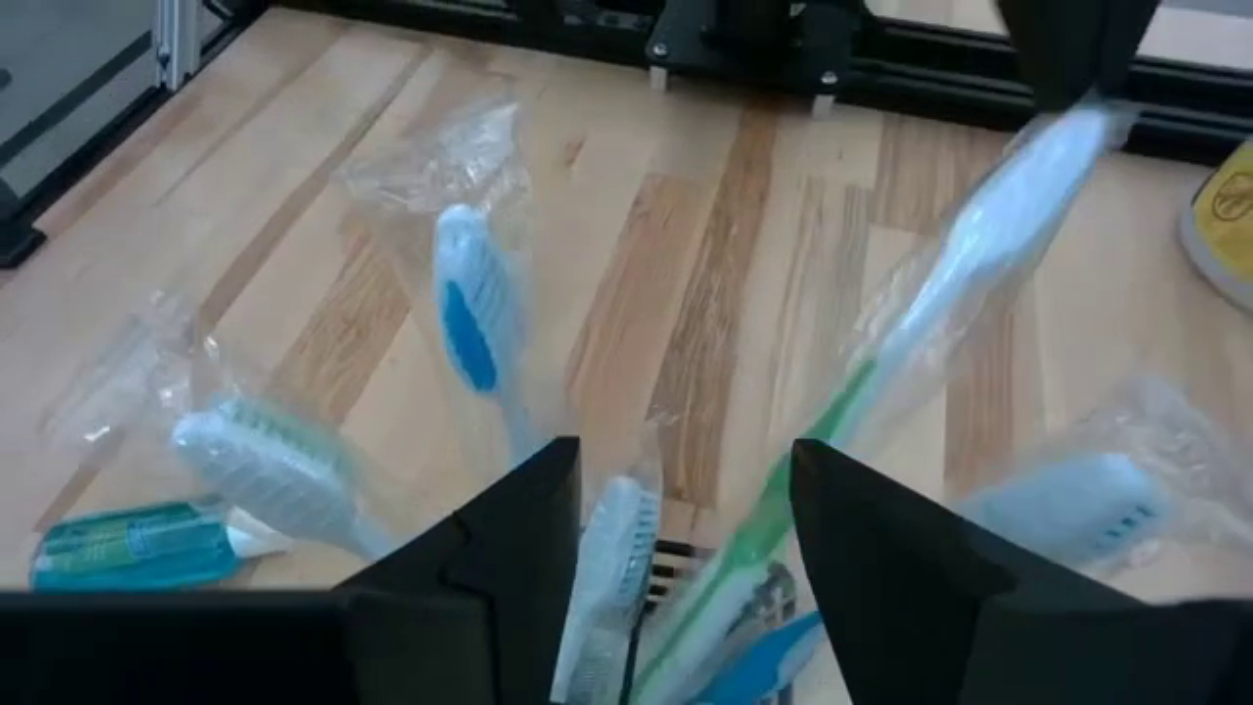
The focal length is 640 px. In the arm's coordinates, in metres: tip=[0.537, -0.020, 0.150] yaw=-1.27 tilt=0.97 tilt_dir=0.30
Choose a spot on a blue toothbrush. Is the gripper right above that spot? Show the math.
Blue toothbrush: pixel (758, 674)
Spot straight below the gripper: (650, 644)
Gap right in the image: about 0.017 m
Gap up in the image: about -0.027 m
Image right, in the arm's axes = (cos(yaw), sin(yaw)) = (cos(-1.27), sin(-1.27)) = (0.296, -0.955)
Image up, in the arm's axes = (-sin(yaw), cos(yaw)) = (0.955, 0.296)
Move = gap right * image right + gap up * image up = 0.017 * (0.296, -0.955) + (-0.027) * (0.955, 0.296) = (-0.021, -0.024) m
New position = tip + move = (0.537, -0.020) + (-0.021, -0.024) = (0.516, -0.044) m
Distance to move = sqrt((-0.021)^2 + (-0.024)^2) = 0.032 m
Lined up (within 0.02 m)? 0.032 >= 0.02, so no
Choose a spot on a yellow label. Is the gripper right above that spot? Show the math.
Yellow label: pixel (1224, 202)
Spot straight below the gripper: (650, 644)
Gap right in the image: about 0.292 m
Gap up in the image: about 0.200 m
Image right, in the arm's axes = (cos(yaw), sin(yaw)) = (cos(-1.27), sin(-1.27)) = (0.296, -0.955)
Image up, in the arm's axes = (-sin(yaw), cos(yaw)) = (0.955, 0.296)
Move = gap right * image right + gap up * image up = 0.292 * (0.296, -0.955) + 0.200 * (0.955, 0.296) = (0.277, -0.220) m
New position = tip + move = (0.537, -0.020) + (0.277, -0.220) = (0.814, -0.240) m
Distance to move = sqrt(0.277^2 + (-0.220)^2) = 0.354 m
Lined up (within 0.02 m)? 0.354 >= 0.02, so no
